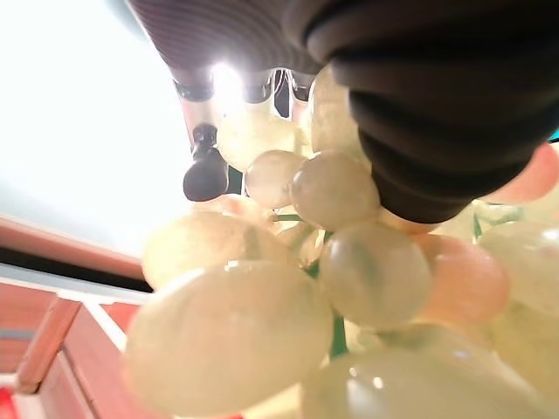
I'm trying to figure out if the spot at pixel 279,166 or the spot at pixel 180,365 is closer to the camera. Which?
The spot at pixel 180,365.
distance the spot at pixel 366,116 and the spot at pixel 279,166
Approx. 1.7 inches.
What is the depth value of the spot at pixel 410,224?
Approx. 2.9 inches.
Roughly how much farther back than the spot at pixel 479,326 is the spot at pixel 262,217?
Approx. 1.0 inches.
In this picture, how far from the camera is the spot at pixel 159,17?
Approx. 2.4 inches.
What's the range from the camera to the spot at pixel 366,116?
Approx. 2.4 inches.
